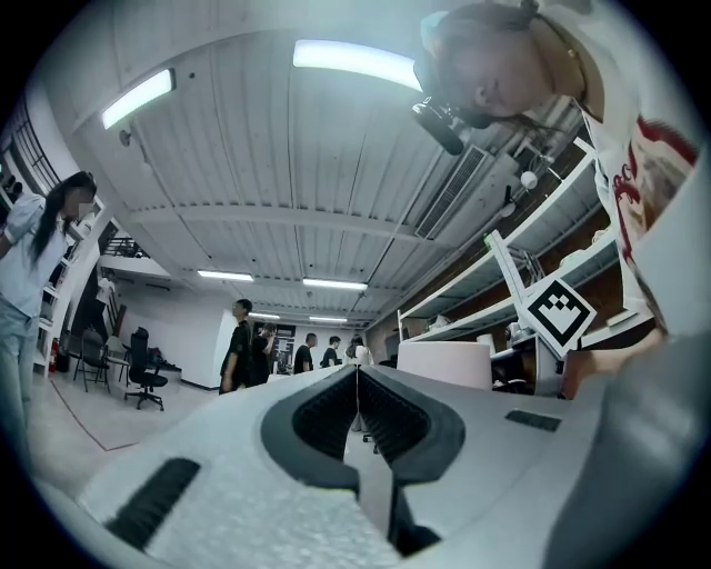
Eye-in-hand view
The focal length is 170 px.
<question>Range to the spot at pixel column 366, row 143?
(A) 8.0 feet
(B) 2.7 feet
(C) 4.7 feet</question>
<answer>C</answer>
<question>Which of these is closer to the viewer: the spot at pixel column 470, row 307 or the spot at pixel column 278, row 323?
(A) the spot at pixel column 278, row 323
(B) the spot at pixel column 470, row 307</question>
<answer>B</answer>
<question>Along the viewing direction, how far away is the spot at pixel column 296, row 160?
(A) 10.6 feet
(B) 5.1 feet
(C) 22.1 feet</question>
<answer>B</answer>
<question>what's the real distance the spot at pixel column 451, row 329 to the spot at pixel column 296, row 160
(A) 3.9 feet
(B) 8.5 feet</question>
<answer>B</answer>
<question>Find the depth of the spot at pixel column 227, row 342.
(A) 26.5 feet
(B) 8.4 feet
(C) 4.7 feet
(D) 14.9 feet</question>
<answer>D</answer>
